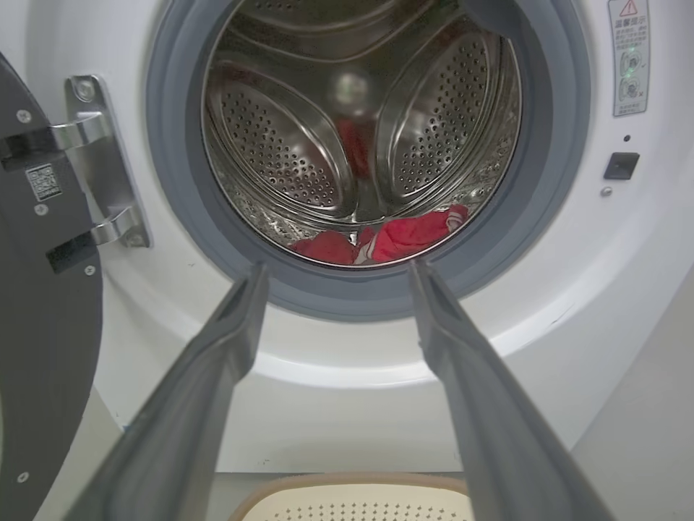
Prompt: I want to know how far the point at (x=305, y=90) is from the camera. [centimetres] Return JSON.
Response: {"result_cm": 58.7}

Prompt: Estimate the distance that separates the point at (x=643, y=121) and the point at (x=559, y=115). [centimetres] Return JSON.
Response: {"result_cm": 6.9}

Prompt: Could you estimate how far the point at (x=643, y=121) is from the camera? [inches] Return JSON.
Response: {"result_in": 10.4}

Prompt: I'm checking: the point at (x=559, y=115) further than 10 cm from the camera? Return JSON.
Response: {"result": true}

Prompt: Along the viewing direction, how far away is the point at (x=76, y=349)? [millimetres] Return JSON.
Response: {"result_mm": 266}

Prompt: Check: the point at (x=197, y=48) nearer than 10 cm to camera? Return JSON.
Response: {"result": false}

